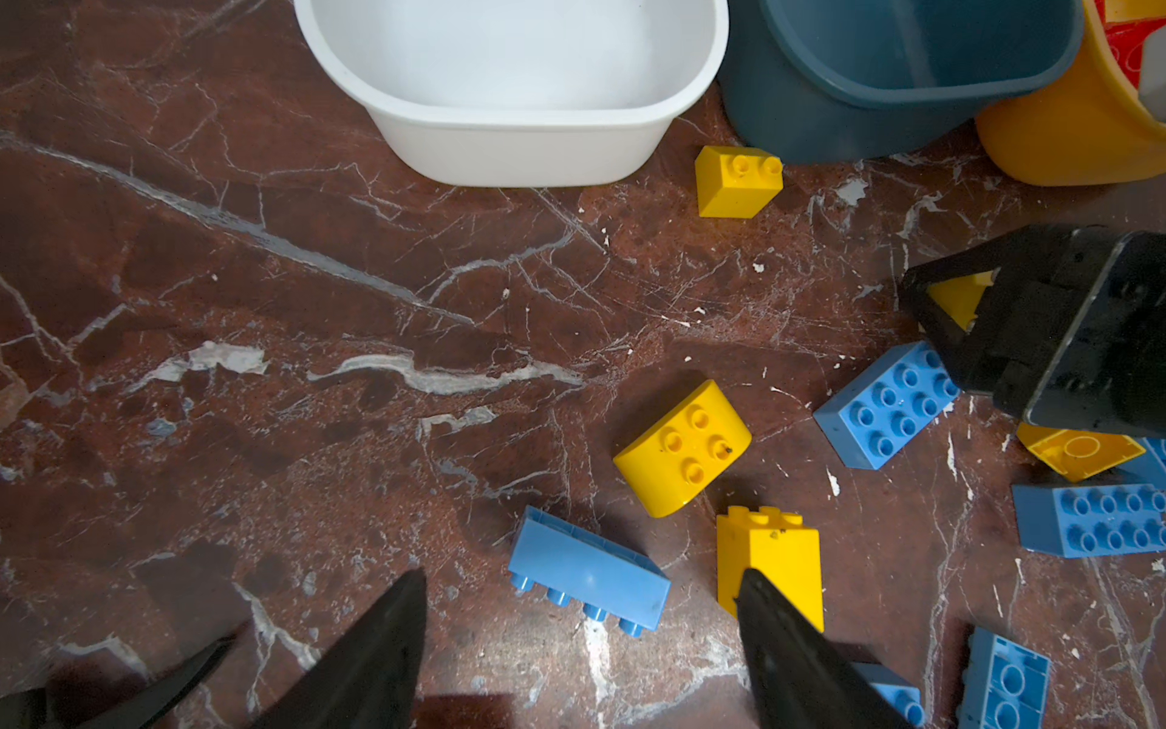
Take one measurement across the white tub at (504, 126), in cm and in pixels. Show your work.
True size: about 13.0 cm
Opposite edges: (346, 93), (702, 93)
Apparent size = 702 - 346 = 356 px
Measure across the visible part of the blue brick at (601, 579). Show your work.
True size: about 6.4 cm
Opposite edges: (515, 544), (665, 605)
Apparent size = sqrt((665 - 515)^2 + (605 - 544)^2) = 162 px
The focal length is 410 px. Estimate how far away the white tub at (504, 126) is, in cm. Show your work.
Distance from the camera = focal length * true size / apparent size = 410 * 13.0 / 356 = 15.0 cm
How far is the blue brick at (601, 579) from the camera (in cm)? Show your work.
Distance from the camera = focal length * true size / apparent size = 410 * 6.4 / 162 = 16.2 cm
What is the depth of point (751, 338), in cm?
21.9
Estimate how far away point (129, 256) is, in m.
0.18
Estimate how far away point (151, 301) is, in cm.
18.3
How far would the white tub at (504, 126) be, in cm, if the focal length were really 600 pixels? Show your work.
Distance from the camera = focal length * true size / apparent size = 600 * 13.0 / 356 = 21.9 cm
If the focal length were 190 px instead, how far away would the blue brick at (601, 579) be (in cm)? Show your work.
Distance from the camera = focal length * true size / apparent size = 190 * 6.4 / 162 = 7.5 cm
